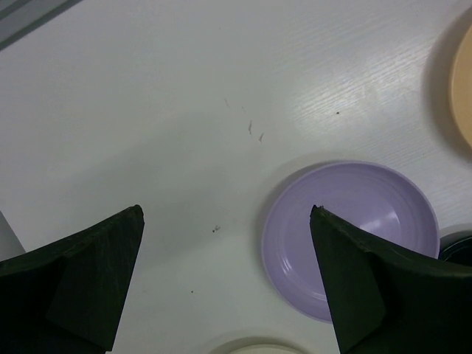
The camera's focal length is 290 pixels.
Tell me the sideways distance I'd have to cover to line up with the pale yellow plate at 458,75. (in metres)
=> Roughly 0.245 m to the right.
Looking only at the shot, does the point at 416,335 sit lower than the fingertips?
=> Yes.
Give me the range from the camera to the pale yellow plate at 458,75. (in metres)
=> About 0.308 m from the camera.
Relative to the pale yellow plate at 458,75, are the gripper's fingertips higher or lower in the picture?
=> The gripper's fingertips are lower in the picture.
